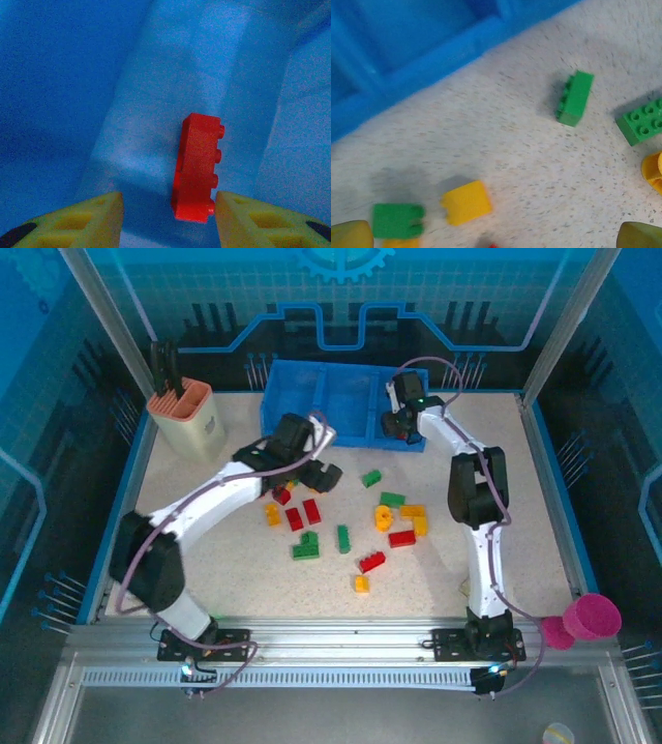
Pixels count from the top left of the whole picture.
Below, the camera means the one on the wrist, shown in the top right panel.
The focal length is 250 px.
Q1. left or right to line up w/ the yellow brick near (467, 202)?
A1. left

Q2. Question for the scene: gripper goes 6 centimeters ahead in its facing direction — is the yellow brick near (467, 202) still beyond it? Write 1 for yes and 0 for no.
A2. 1

